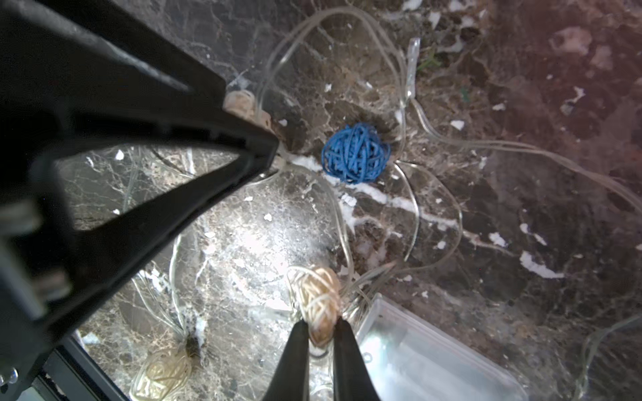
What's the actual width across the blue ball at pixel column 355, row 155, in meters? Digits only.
0.029

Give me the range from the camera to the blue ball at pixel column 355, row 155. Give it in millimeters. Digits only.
106

